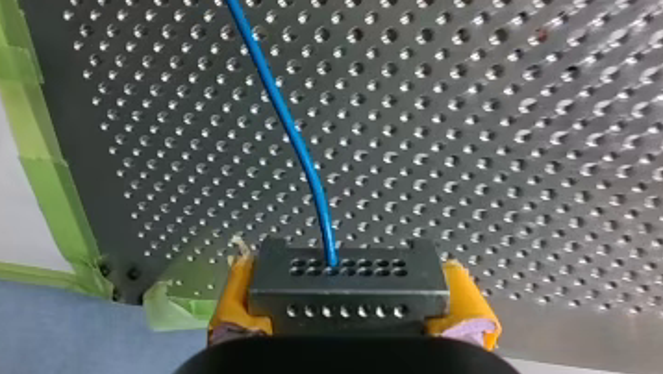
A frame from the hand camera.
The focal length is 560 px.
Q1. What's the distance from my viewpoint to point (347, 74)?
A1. 339 mm.

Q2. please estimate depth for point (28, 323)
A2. 610 mm.

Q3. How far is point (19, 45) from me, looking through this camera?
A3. 390 mm.

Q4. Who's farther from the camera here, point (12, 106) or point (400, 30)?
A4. Point (12, 106).

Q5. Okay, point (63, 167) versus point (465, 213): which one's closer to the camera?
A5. Point (465, 213).

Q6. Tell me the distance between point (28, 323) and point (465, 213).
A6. 497 mm.

